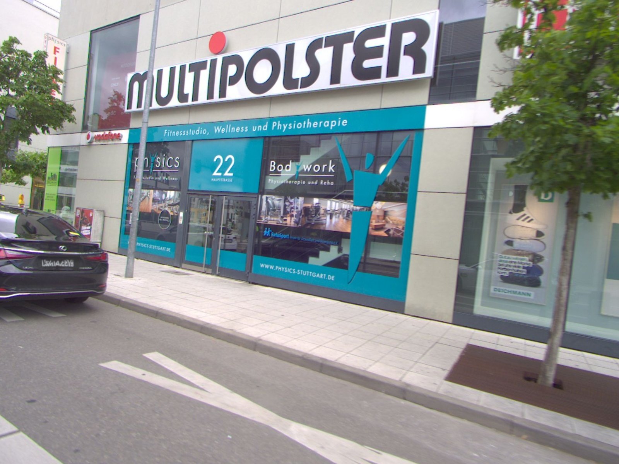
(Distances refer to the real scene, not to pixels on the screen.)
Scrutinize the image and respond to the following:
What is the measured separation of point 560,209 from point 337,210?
175 inches

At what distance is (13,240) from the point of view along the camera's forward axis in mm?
4763

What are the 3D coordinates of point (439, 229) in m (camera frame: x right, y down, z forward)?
(2.57, -0.04, 7.63)

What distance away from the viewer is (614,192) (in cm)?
468

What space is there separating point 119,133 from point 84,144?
2123 mm

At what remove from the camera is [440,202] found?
763 centimetres

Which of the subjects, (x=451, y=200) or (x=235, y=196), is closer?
(x=451, y=200)

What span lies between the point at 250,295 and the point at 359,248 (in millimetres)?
2573

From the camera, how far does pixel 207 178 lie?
10.9 metres

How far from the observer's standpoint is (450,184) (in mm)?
7540

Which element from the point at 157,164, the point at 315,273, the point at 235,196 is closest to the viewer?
the point at 315,273

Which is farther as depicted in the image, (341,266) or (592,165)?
(341,266)

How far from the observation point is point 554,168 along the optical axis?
4.32 meters

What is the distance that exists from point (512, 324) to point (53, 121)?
46.7 ft

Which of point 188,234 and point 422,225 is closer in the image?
point 422,225

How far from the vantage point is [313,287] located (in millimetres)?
8893

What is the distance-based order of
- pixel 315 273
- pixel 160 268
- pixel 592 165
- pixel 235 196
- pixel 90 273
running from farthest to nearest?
pixel 160 268
pixel 235 196
pixel 315 273
pixel 90 273
pixel 592 165

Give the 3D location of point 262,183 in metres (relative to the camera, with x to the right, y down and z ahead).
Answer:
(-1.23, -1.21, 10.07)

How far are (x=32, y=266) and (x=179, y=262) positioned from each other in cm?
637

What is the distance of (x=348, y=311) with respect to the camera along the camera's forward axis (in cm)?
772

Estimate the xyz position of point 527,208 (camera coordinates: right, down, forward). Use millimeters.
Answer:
(4433, -447, 7924)

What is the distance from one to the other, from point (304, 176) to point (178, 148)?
4.56 m

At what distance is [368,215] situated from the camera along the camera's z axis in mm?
8420
